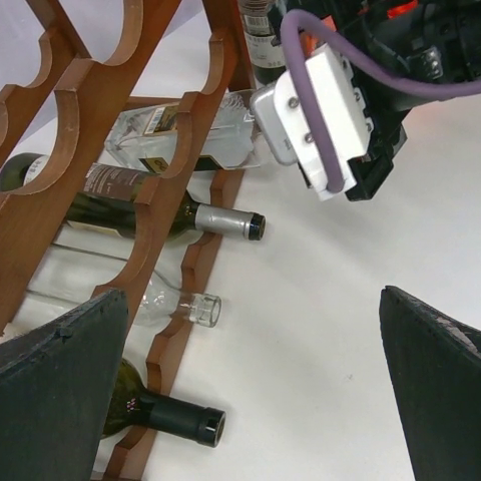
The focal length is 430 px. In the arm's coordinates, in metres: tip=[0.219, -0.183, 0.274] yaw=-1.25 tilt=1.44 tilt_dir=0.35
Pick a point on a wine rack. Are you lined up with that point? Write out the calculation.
Wine rack: at (4, 222)
Where the gripper would land if lowered straight down: (316, 423)
Offset right in the picture ≈ -0.125 m
Offset up in the picture ≈ 0.055 m
Picture right, in the arm's axes = (cos(yaw), sin(yaw)) = (cos(-1.25), sin(-1.25)) = (0.315, -0.949)
Picture up, in the arm's axes = (-sin(yaw), cos(yaw)) = (0.949, 0.315)
Move = offset right * picture right + offset up * picture up = -0.125 * (0.315, -0.949) + 0.055 * (0.949, 0.315) = (0.013, 0.136) m
Target = tip + move = (0.219, -0.183) + (0.013, 0.136) = (0.232, -0.047) m
Distance to move = sqrt(0.013^2 + 0.136^2) = 0.137 m
Lined up (within 0.02 m)? 0.137 >= 0.02, so no
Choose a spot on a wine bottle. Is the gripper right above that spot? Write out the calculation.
Wine bottle: at (101, 210)
Where the gripper would land if lowered straight down: (316, 423)
Offset right in the picture ≈ -0.195 m
Offset up in the picture ≈ 0.196 m
Picture right, in the arm's axes = (cos(yaw), sin(yaw)) = (cos(-1.25), sin(-1.25)) = (0.315, -0.949)
Picture up, in the arm's axes = (-sin(yaw), cos(yaw)) = (0.949, 0.315)
Move = offset right * picture right + offset up * picture up = -0.195 * (0.315, -0.949) + 0.196 * (0.949, 0.315) = (0.125, 0.247) m
Target = tip + move = (0.219, -0.183) + (0.125, 0.247) = (0.344, 0.064) m
Distance to move = sqrt(0.125^2 + 0.247^2) = 0.277 m
Lined up (within 0.02 m)? 0.277 >= 0.02, so no
